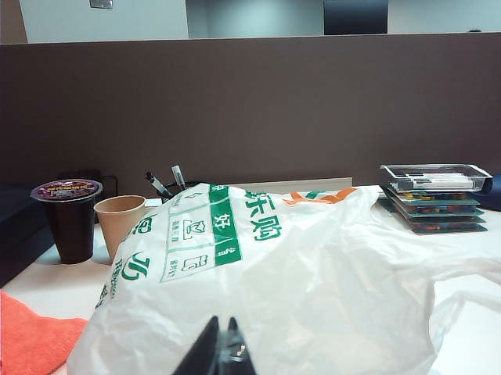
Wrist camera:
> Am I to the right of the bag seen at (297, 290), meaning I should slide left? (yes/no)
no
> The bag seen at (297, 290) — how far ahead of the fingertips along the approach axis? Use centimetres. A rough figure will do.
roughly 14 centimetres
